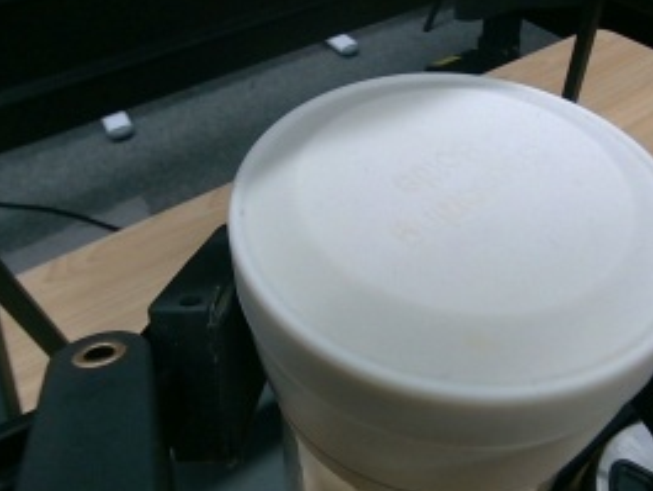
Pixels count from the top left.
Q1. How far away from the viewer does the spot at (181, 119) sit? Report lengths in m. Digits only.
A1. 1.938

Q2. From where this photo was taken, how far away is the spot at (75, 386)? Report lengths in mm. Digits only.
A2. 69

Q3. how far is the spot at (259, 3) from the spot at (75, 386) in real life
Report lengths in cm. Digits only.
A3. 18.0

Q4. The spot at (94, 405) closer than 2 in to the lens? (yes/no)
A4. No

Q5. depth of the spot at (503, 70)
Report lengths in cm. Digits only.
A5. 52.4

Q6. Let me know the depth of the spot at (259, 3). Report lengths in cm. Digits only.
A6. 21.1

